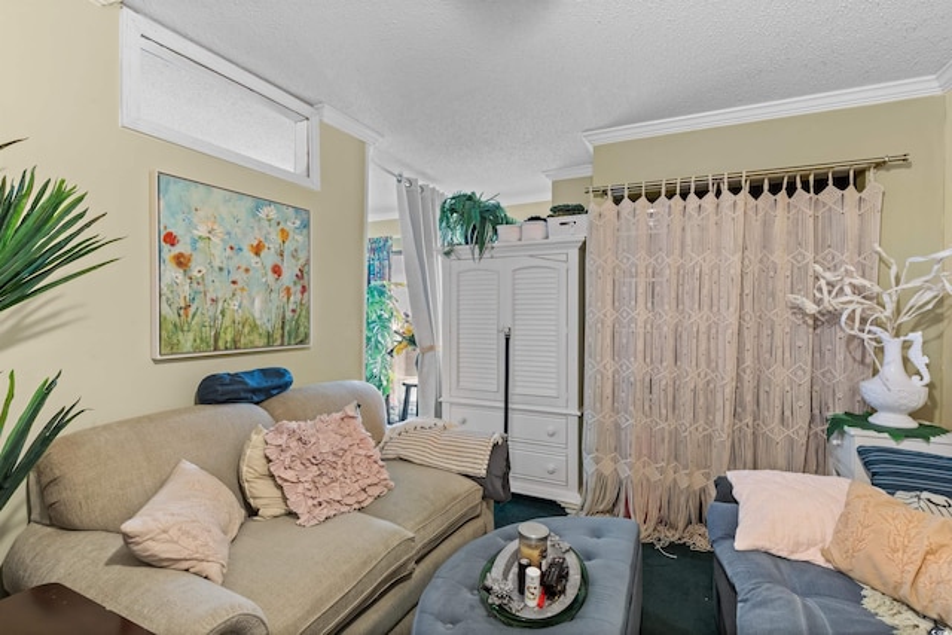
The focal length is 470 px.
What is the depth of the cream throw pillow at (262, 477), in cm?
183.4
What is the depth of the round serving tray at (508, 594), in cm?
143.0
